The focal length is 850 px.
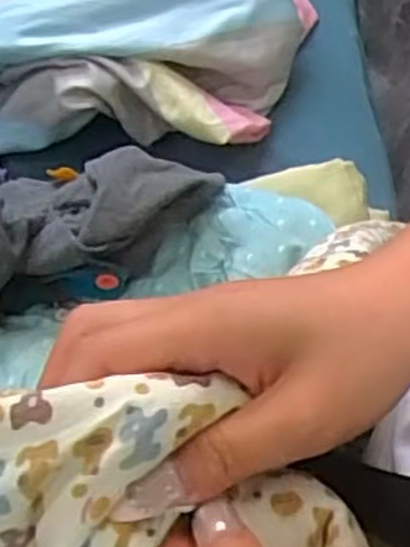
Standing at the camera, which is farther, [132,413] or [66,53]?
[66,53]

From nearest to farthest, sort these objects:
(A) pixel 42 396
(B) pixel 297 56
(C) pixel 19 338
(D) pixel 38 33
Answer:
(A) pixel 42 396 → (C) pixel 19 338 → (D) pixel 38 33 → (B) pixel 297 56

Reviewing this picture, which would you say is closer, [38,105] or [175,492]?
[175,492]

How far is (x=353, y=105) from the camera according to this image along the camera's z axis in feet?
3.172

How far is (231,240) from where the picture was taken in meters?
0.681

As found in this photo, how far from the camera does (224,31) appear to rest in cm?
87.2

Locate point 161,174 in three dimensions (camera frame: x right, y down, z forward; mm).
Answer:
(-35, -79, 679)

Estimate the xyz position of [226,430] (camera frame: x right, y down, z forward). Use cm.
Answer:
(0.7, 4.6, 25.8)

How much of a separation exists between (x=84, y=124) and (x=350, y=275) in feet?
2.129

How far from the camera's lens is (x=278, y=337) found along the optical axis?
10.09 inches

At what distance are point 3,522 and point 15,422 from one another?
0.093ft

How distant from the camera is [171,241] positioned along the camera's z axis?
0.718 meters

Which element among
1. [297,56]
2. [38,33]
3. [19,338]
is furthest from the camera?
[297,56]

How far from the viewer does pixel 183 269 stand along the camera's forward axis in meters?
0.694

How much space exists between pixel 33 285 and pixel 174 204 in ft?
0.423

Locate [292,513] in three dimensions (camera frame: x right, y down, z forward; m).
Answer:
(0.028, 0.074, 0.274)

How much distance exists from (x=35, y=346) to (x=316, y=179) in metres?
0.294

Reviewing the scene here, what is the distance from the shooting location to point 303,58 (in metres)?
0.957

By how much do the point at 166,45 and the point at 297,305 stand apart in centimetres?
64.6

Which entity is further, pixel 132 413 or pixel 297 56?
pixel 297 56

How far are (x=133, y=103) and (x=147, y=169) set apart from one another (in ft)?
0.670

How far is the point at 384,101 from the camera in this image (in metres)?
1.510

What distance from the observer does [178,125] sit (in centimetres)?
87.3
